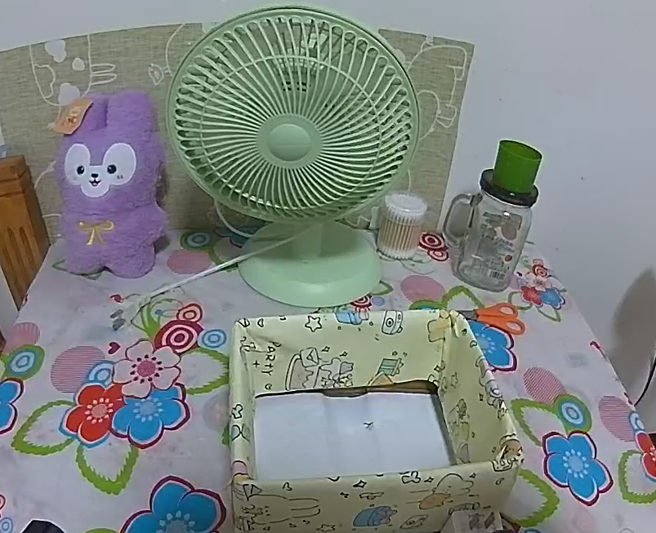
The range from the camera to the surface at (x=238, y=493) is 28 cm.
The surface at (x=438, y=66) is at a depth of 61 cm.
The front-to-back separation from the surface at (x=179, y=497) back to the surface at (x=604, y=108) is 30 cm.
